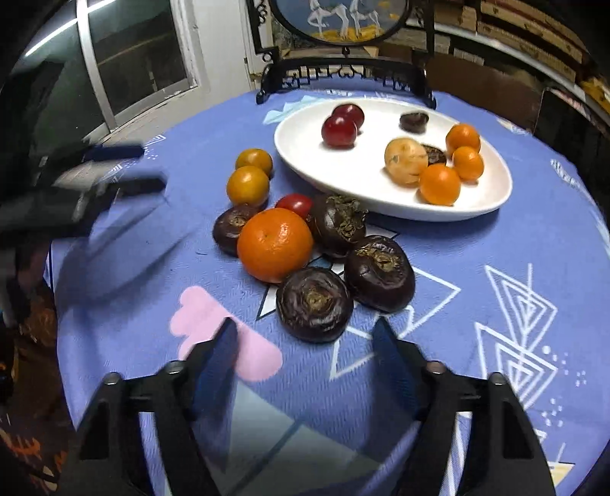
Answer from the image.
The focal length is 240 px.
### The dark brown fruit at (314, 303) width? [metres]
0.038 m

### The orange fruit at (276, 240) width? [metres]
0.045 m

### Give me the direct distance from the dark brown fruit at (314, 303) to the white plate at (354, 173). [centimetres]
14.2 cm

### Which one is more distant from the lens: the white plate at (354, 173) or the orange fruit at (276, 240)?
the white plate

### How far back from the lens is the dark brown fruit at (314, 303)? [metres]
0.118 m

